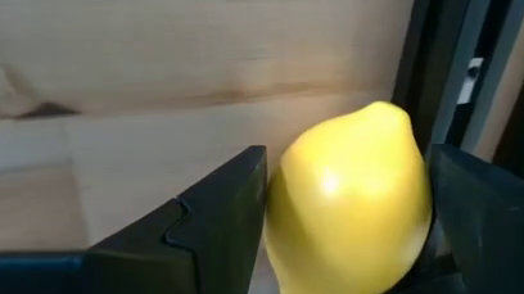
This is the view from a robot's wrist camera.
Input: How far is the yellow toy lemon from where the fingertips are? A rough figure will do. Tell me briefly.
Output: Measured at the fingertips, my distance to the yellow toy lemon is 1 cm.
